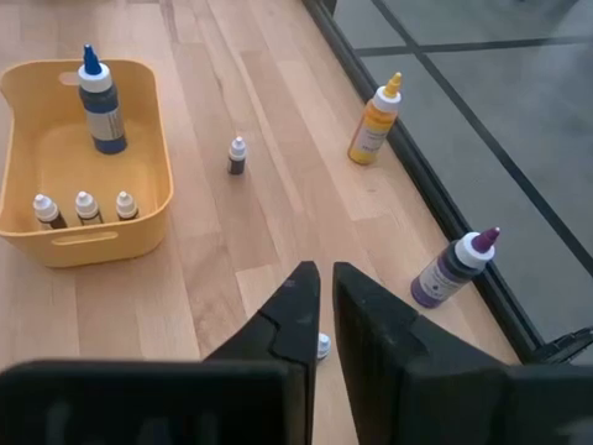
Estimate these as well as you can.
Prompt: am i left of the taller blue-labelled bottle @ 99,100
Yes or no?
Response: No

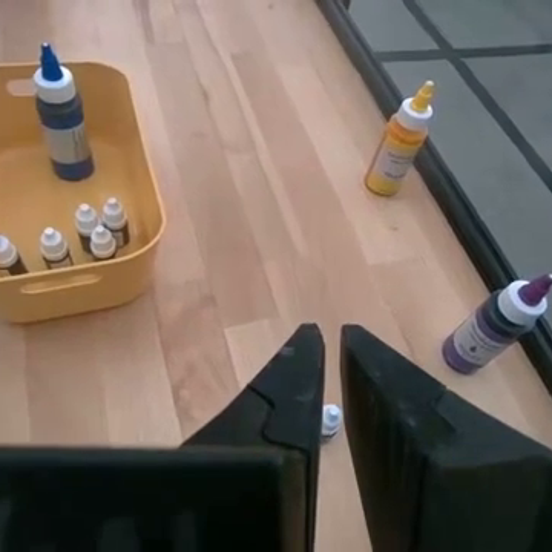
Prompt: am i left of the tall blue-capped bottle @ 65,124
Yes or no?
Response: No

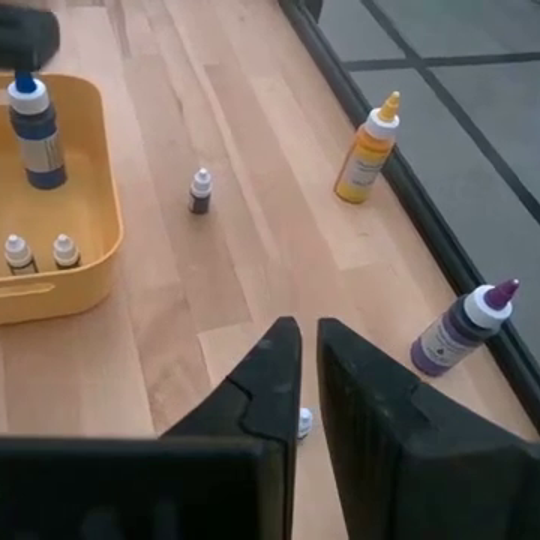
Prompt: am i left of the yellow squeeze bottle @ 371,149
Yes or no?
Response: Yes

